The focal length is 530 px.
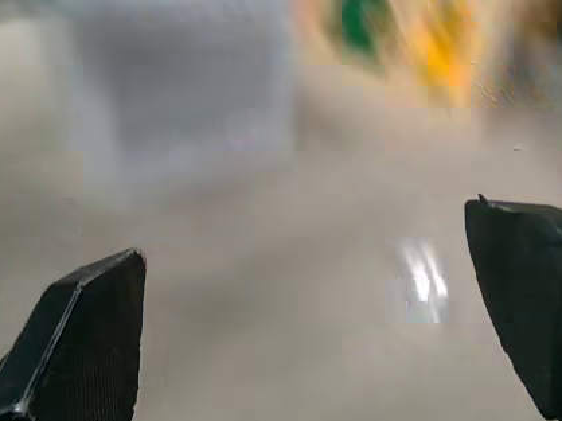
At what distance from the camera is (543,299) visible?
77 mm

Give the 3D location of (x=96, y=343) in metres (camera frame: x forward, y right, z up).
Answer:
(0.076, -0.027, -0.020)

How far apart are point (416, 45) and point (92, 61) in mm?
288

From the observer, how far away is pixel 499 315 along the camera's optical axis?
92 millimetres

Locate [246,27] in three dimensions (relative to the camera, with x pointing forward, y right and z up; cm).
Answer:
(35.5, -2.3, 12.3)

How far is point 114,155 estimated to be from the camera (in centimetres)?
35.1

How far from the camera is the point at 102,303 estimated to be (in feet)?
0.264

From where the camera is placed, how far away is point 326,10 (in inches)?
20.77

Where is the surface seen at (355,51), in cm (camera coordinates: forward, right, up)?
(51.9, 7.2, 15.4)

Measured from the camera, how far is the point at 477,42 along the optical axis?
43.3 centimetres

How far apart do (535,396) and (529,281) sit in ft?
0.055

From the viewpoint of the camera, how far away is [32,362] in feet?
0.206

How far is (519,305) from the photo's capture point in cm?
8.4

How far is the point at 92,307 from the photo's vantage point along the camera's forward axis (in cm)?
7.6

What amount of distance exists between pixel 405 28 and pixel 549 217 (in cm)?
43.2

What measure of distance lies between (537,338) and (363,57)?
0.468 m
